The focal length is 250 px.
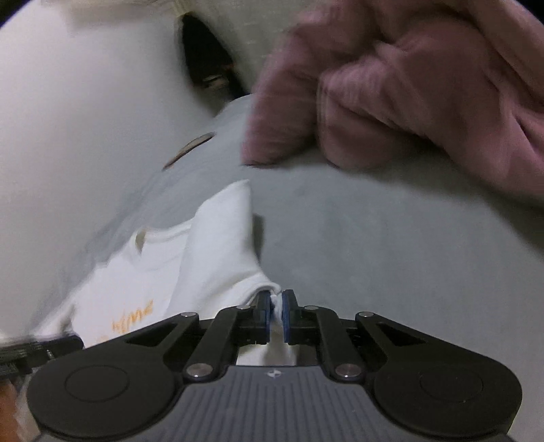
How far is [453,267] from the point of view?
0.13 m

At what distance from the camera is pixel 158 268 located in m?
0.28

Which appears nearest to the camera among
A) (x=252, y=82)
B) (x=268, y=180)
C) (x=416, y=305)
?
(x=416, y=305)

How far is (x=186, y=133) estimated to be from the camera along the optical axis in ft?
6.21

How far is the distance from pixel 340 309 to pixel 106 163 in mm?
1557

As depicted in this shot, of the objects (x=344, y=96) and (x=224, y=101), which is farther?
(x=224, y=101)

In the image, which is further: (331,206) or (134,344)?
(331,206)

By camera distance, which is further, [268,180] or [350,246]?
[268,180]

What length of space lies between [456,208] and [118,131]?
5.686 ft

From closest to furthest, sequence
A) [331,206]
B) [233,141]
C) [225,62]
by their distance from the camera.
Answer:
[331,206], [233,141], [225,62]

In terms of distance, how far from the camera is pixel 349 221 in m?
0.21

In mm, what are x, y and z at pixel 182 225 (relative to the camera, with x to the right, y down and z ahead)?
(-127, -12, 335)

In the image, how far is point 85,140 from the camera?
1081 millimetres

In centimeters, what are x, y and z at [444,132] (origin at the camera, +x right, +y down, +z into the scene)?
(15.3, -9.2, 17.6)

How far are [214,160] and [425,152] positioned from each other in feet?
1.54

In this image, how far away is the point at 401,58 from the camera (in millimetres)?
137

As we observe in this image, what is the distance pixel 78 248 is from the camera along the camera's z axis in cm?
100.8

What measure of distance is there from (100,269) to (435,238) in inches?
18.38

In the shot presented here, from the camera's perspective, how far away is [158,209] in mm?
473

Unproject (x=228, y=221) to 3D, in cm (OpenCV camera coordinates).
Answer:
(-3.7, -1.1, 20.6)

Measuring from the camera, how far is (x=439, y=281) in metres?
0.13

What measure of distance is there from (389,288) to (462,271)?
0.05 metres

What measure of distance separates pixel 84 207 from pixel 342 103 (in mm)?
1374
